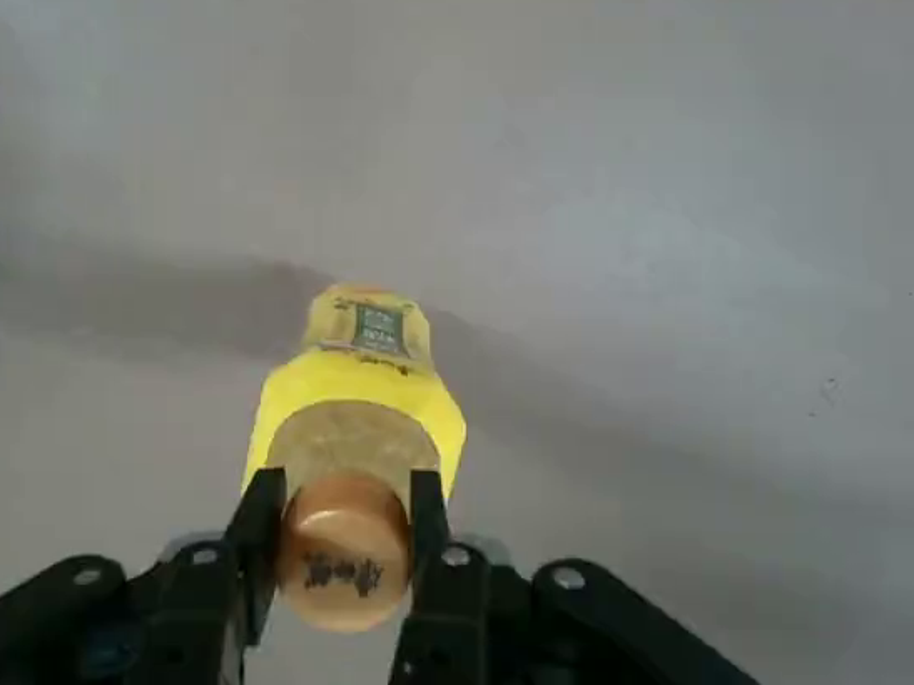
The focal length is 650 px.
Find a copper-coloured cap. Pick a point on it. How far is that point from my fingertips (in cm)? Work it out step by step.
Where the fingertips would meet: pixel (349, 503), depth ≈ 15.6 cm
Copper-coloured cap: pixel (345, 542), depth ≈ 13.5 cm
Forward = object depth - fingertip depth = 13.5 - 15.6 = -2.1 cm
Right of the fingertips ≈ 0.0 cm
Down from the fingertips ≈ 0.1 cm
Distance = √(forward² + right² + down²) = √((-2.1)² + 0.0² + 0.1²) = 2.1 cm
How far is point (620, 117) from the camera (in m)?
0.416
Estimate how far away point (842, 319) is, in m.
0.454
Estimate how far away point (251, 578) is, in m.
0.117
